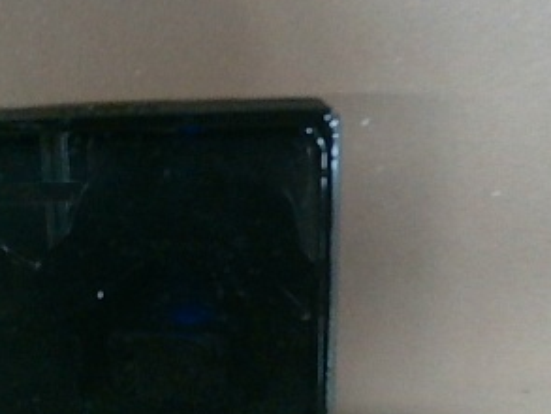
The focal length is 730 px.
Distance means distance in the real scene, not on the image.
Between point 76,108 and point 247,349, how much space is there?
48 mm

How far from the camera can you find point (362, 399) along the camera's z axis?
0.500 feet

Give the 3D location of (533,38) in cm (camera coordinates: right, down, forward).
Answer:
(4.4, -2.9, 13.1)

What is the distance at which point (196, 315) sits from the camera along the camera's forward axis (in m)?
0.12

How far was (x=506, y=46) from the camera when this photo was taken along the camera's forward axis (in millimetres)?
131

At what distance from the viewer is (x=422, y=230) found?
5.55 inches

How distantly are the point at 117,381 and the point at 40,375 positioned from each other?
0.01m

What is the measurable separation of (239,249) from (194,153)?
0.67 inches

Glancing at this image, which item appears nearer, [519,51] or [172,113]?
[172,113]

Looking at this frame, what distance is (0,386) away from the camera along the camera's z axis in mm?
121

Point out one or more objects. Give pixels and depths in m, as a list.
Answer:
- slim black phone (119, 286): 0.117 m

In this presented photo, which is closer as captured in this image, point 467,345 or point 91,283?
point 91,283

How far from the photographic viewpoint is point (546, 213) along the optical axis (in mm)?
142

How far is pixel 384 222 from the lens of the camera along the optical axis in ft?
0.46

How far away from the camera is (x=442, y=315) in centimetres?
14.7

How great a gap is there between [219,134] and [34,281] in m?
0.04

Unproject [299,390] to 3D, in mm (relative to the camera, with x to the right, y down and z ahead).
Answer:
(4, 31, 124)
